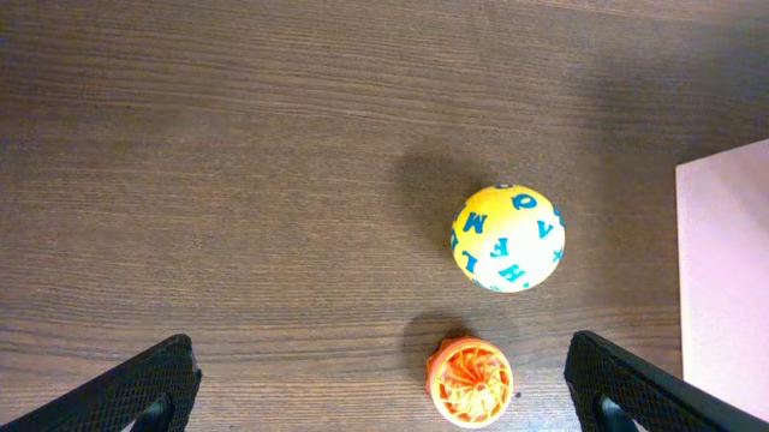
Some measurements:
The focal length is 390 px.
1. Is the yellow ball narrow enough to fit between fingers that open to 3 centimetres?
No.
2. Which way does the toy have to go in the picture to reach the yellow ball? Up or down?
Up.
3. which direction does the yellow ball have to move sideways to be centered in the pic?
Left.
